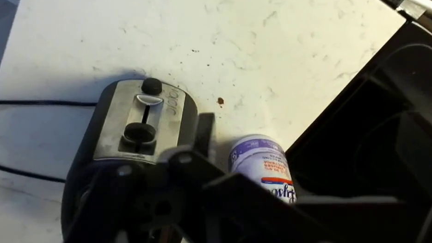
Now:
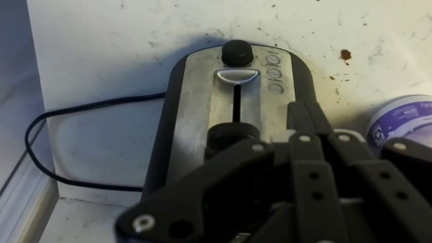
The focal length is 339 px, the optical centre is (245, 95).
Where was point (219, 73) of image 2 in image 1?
[138, 96]
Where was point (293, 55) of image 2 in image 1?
[187, 95]
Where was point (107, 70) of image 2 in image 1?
[54, 79]
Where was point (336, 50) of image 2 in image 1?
[215, 97]
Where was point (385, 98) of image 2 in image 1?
[242, 134]
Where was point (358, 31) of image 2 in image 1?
[229, 88]
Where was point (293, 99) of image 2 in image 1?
[180, 119]
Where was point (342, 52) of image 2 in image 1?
[219, 98]
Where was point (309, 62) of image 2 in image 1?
[197, 101]
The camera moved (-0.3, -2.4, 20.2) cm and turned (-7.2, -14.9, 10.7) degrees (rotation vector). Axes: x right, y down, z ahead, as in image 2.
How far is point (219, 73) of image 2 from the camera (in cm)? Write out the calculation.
In image 1: (138, 96)
Lens distortion: small
Corrected for the turn = (138, 96) rotated by (7.2, 14.9, -10.7) degrees = (227, 65)
Shift in x = 227 - 219 = 8 px, too small to triangulate
Depth: about 30.8 cm
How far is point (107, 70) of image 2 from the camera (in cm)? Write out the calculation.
In image 1: (54, 79)
Lens distortion: small
Corrected for the turn = (54, 79) rotated by (7.2, 14.9, -10.7) degrees = (153, 65)
Shift in x = 153 - 107 = 46 px
Pixels from centre = 153 - 245 = -92 px
Depth = (focal length * move right - pixels from centre * move ahead) / shift = (339 * (-0.3) - (-92) * 20.2) / 46 = (-101.7 - (-1858.4)) / 46 = 1756.7 / 46 = 38.2 cm
